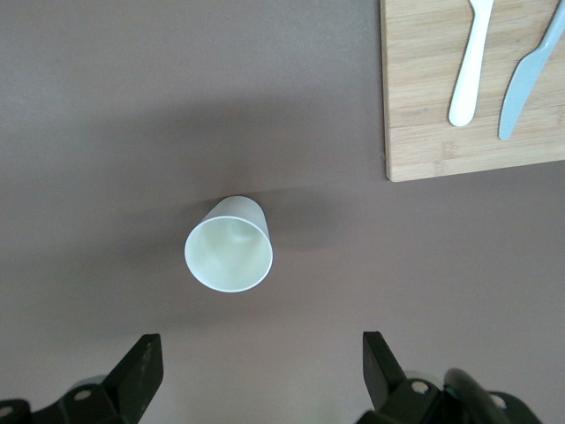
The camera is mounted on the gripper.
Input: Range to the cup located at x=229, y=257, in cm?
Output: 34.6
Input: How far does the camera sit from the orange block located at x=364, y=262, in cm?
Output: not in frame
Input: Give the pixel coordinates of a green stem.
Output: green stem not found
